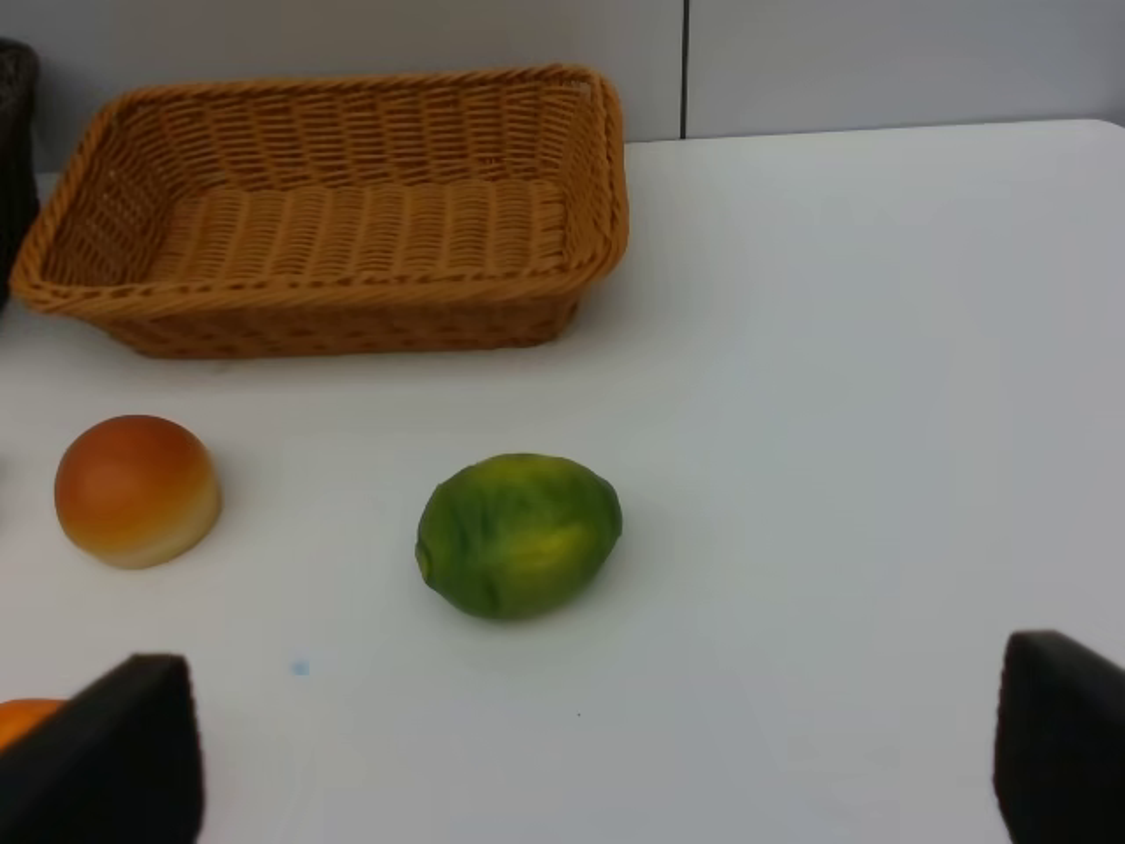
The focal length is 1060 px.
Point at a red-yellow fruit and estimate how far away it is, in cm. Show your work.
Position in the image: (136, 489)
Opposite edges: (138, 415), (138, 568)
Size in the image = 568 − 415 = 153 px
True size ≈ 6.6 cm
Depth = focal length × true size / size in the image = 1060 × 6.6 / 153 = 45.7 cm
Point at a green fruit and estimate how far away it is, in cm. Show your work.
Position in the image: (519, 535)
Opposite edges: (417, 538), (617, 538)
Size in the image = 617 − 417 = 200 px
True size ≈ 7.9 cm
Depth = focal length × true size / size in the image = 1060 × 7.9 / 200 = 41.9 cm
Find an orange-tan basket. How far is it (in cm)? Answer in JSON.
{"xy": [326, 220], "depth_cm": 62.5}
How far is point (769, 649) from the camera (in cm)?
42.1
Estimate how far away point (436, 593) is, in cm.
44.9
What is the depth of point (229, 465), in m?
0.507
